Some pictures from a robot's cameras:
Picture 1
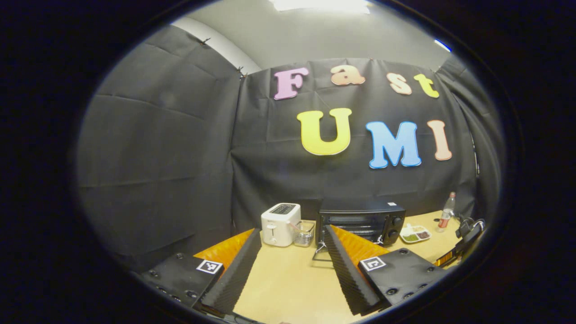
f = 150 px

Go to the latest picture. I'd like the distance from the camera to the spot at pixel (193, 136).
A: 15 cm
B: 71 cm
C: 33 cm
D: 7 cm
B
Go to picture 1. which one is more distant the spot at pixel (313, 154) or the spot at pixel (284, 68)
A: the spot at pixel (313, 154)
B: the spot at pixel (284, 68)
B
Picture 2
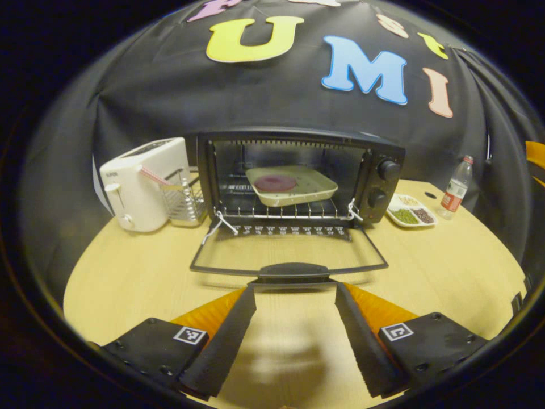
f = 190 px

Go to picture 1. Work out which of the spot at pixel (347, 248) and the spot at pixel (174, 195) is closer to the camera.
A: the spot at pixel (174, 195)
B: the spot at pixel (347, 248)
B
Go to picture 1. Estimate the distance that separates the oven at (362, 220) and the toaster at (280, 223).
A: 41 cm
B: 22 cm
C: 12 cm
A
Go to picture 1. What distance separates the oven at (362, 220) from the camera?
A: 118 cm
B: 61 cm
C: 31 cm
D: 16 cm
B
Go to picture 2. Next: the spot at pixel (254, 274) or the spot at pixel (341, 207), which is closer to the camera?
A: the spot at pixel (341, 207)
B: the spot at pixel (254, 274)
B
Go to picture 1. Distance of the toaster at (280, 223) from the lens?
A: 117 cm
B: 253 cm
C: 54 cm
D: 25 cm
C
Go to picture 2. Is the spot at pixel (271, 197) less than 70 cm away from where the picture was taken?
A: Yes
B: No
A
